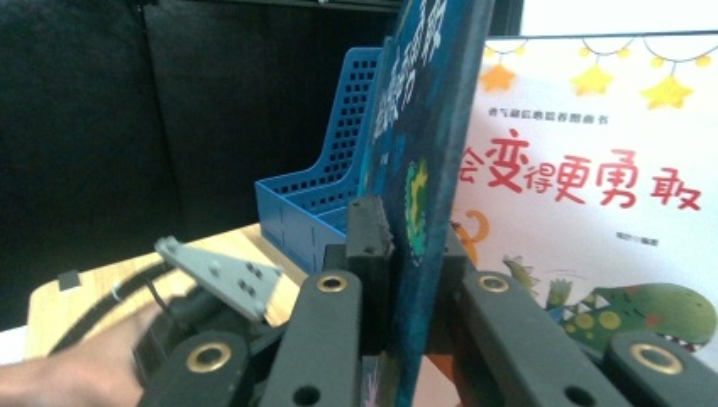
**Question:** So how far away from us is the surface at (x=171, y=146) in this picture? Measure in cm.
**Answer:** That's 125.3 cm.

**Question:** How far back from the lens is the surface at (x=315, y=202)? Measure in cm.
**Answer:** I'd estimate 57.0 cm.

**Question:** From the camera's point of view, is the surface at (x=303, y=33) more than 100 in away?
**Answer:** No

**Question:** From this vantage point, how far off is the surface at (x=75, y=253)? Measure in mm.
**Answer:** About 1159 mm from the camera.

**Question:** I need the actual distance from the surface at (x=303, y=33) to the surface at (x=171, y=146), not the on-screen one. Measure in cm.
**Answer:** My estimate is 63.4 cm.

